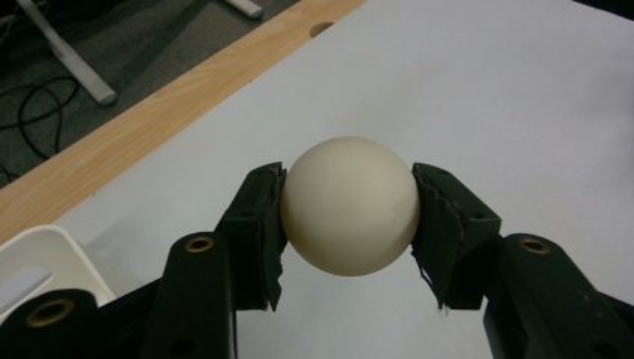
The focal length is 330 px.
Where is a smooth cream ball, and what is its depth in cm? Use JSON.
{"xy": [349, 205], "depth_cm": 8.2}
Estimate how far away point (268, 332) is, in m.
0.234
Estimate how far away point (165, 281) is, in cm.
6.0
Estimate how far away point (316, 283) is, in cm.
25.3
